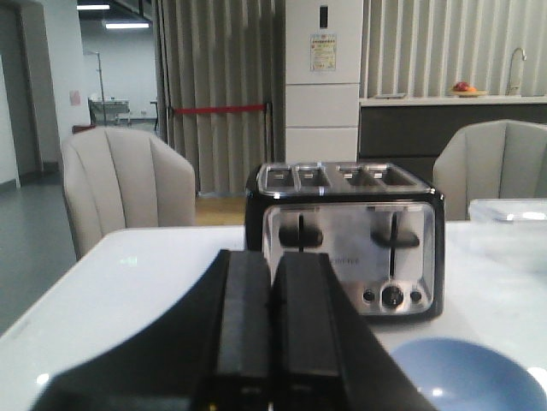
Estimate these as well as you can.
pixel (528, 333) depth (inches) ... 21
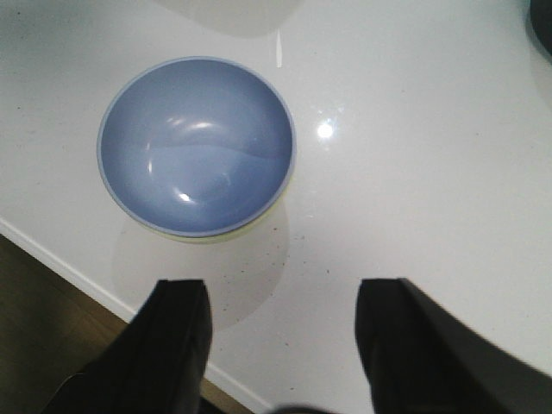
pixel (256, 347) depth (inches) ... 12
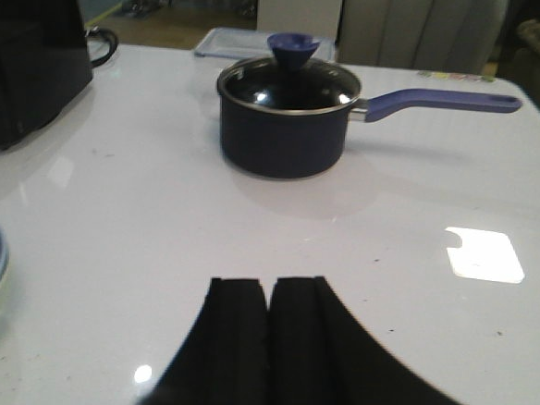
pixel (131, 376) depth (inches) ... 13
